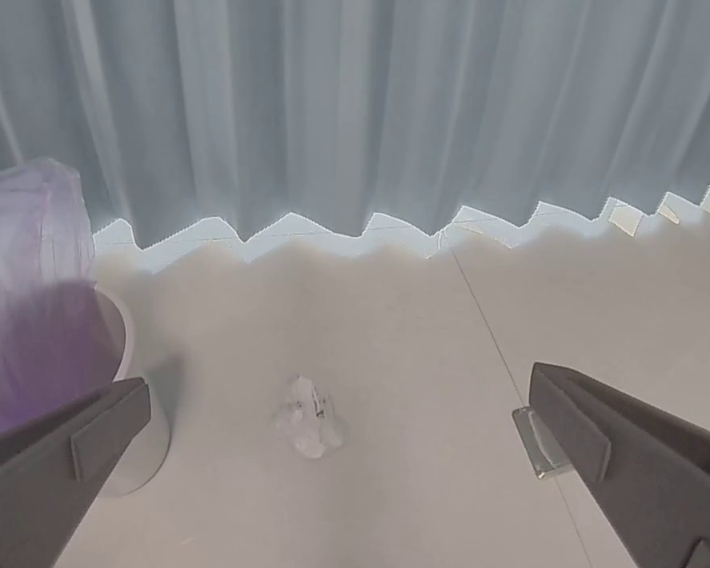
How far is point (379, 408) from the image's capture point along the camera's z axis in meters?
0.645

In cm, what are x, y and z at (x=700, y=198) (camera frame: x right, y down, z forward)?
(96.7, -18.7, 94.0)

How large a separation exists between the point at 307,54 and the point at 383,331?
499mm

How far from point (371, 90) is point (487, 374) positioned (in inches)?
20.07

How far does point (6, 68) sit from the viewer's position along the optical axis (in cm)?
49.0

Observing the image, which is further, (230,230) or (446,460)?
(230,230)

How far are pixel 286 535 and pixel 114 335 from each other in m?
0.338

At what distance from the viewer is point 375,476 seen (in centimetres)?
57.3

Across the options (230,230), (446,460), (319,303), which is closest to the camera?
(446,460)

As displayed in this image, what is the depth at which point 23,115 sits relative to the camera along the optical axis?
560 mm

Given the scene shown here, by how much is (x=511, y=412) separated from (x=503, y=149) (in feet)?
1.668

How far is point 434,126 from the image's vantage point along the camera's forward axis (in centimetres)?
72.6

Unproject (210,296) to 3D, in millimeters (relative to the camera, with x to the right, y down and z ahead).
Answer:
(-276, 30, 779)

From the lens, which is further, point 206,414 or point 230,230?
point 230,230

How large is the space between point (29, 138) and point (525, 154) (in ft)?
3.194

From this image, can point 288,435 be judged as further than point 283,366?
No

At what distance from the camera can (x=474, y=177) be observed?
2.796ft

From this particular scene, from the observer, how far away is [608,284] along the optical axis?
817 mm

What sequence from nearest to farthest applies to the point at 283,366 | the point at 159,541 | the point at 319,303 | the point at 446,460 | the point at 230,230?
1. the point at 159,541
2. the point at 446,460
3. the point at 283,366
4. the point at 319,303
5. the point at 230,230

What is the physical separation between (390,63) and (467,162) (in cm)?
27.8

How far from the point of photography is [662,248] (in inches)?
34.97

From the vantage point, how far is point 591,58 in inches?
25.68

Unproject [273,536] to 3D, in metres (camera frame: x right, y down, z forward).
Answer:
(-0.101, 0.330, 0.510)
